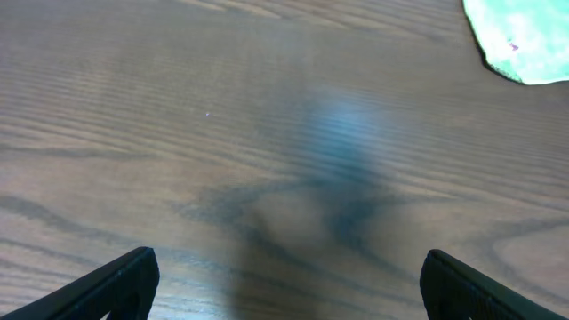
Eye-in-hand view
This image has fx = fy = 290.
To center the cloth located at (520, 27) on the tool axis, the gripper moves 267 millimeters right and 65 millimeters up.
From the lens, the cloth is about 326 millimeters away.
